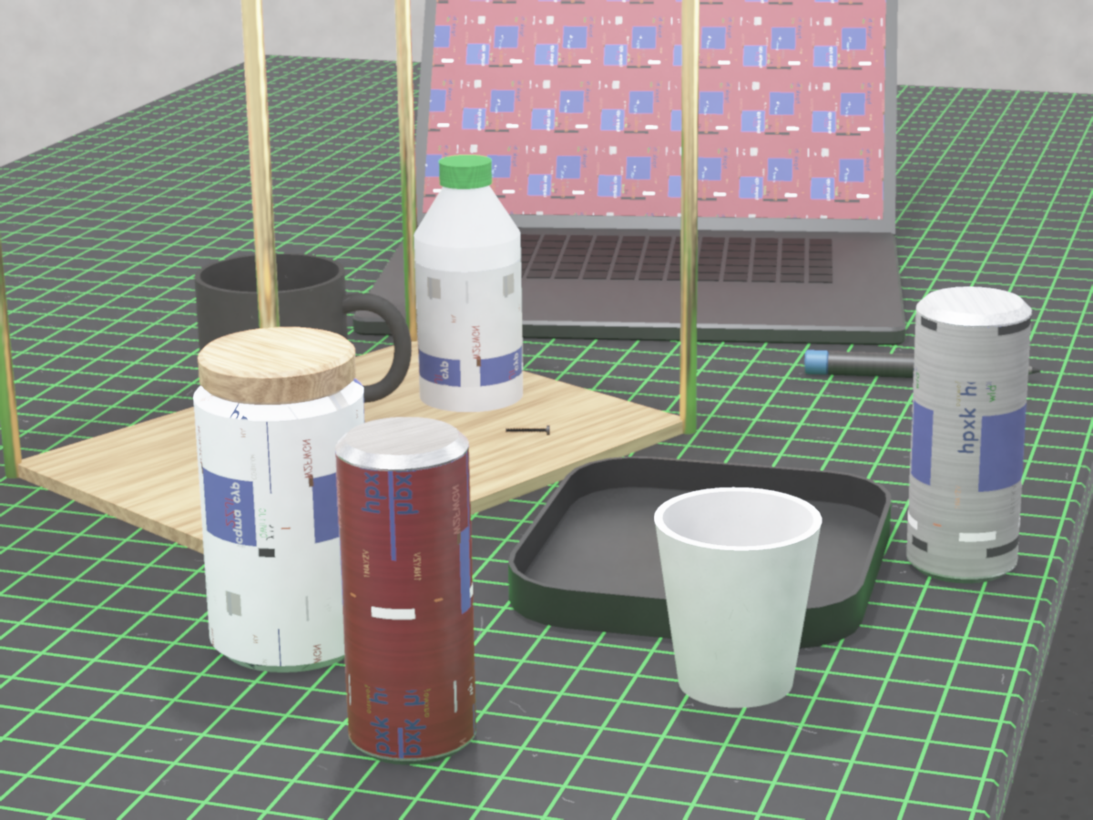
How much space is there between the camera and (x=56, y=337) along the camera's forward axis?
151.1cm

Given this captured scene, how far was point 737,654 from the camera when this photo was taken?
0.982 m

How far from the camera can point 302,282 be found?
4.352 ft

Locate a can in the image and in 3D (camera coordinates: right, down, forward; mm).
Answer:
[407, 589], at (-55, 70, 920)

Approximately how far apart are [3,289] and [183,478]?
0.452ft

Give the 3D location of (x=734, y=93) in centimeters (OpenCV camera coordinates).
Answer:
(13.9, -23.3, 172.4)

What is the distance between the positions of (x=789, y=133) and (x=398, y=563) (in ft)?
2.854

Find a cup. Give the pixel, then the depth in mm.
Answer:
(737, 590), 968 mm

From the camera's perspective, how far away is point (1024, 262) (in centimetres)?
164.7

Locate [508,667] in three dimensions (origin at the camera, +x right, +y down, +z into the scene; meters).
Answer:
(-0.017, 0.114, 1.035)

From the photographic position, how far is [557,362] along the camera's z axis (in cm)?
144.8

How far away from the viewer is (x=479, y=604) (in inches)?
43.32

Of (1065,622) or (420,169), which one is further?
(1065,622)

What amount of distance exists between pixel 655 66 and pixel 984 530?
71.6 centimetres

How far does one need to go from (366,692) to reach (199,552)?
0.250m

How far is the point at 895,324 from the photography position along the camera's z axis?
147.1 cm

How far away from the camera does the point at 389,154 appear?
1.998 m

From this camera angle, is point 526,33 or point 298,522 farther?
point 526,33

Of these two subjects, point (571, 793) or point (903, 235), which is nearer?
point (571, 793)
